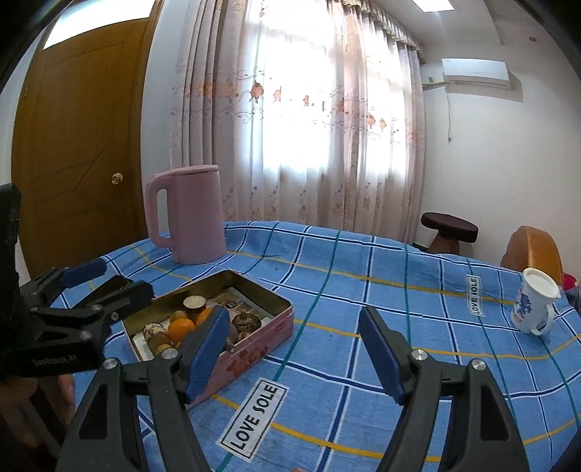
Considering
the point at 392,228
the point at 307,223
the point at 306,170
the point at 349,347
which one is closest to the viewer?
the point at 349,347

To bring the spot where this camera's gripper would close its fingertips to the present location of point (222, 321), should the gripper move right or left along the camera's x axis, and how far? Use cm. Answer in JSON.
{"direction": "left", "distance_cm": 3.6}

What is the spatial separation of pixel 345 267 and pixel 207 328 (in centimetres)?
37.9

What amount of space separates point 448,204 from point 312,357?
2.514 metres

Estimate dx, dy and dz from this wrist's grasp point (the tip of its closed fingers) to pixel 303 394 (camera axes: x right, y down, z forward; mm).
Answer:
(10, 116, 70)

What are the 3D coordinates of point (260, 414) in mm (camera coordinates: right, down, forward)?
(-32, 162, 174)

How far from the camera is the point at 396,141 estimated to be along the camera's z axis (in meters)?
1.754

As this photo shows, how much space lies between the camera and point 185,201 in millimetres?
427

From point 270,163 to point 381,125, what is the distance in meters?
1.101

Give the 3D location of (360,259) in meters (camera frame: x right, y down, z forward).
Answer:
(0.138, 0.019, 0.440)

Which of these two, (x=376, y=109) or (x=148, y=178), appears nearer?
(x=148, y=178)

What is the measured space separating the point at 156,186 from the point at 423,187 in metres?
2.608

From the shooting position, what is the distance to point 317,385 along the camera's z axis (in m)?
0.210

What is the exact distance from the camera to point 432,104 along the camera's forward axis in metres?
1.768

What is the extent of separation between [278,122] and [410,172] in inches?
60.26

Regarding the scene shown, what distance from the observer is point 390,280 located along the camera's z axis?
400 millimetres

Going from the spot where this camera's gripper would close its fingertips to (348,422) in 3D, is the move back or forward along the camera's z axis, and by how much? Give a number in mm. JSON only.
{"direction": "forward", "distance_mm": 36}

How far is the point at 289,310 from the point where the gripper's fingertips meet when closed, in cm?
14.8

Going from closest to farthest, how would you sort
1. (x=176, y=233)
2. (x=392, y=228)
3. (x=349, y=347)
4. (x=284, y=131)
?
(x=349, y=347)
(x=176, y=233)
(x=284, y=131)
(x=392, y=228)

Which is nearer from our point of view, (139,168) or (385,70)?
(139,168)

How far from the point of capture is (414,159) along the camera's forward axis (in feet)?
6.312

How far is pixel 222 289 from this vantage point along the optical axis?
0.366m

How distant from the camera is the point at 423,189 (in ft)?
7.199

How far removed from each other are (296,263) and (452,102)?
2660 mm

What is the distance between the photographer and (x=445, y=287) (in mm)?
355

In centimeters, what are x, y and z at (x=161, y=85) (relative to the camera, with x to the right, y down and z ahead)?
(-62.8, -78.7, 70.7)

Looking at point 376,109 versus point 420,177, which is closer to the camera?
point 376,109
